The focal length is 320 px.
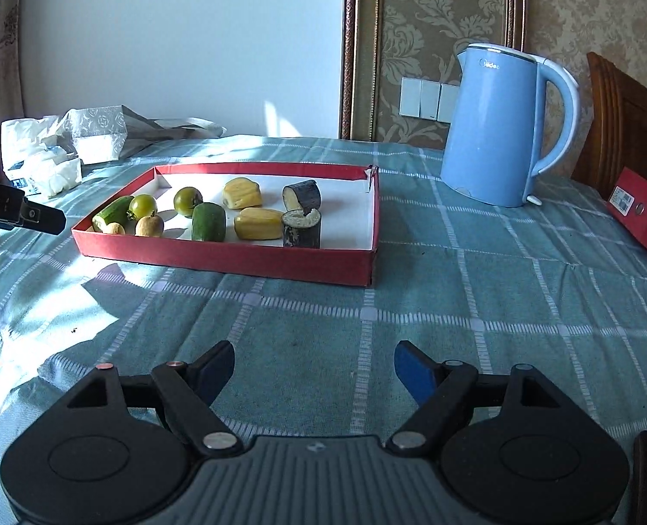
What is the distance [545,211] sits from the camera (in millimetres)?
414

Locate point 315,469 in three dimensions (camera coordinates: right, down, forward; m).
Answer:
(-0.001, 0.037, 0.049)

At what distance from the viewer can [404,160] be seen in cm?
52.8

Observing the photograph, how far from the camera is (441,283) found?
0.27 m

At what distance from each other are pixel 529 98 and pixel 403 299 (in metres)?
0.34

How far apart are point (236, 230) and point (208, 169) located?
16.5 cm

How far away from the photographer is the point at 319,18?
1.932 ft

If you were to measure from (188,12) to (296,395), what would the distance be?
91.8 centimetres

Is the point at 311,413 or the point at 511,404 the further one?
the point at 311,413

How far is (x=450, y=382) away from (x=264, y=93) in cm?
82.4

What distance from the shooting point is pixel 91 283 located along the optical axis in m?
0.25

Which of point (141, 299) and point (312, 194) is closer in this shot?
point (141, 299)

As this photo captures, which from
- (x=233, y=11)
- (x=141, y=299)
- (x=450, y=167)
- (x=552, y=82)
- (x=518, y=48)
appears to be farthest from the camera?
(x=233, y=11)

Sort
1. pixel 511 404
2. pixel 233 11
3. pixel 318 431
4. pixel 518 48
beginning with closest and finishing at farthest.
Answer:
1. pixel 511 404
2. pixel 318 431
3. pixel 518 48
4. pixel 233 11

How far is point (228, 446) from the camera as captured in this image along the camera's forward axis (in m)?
0.05

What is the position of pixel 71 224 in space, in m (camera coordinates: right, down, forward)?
(-0.343, -0.054, 0.339)

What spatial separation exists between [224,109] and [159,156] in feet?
0.98

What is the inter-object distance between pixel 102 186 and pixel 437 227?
1.708 feet

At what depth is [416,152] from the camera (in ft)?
1.86

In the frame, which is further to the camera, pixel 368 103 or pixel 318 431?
pixel 368 103

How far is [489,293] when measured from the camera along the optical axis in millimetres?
260

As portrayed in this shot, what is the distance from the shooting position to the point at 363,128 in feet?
2.22

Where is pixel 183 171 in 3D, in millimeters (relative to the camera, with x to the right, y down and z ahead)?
(-199, -131, 416)
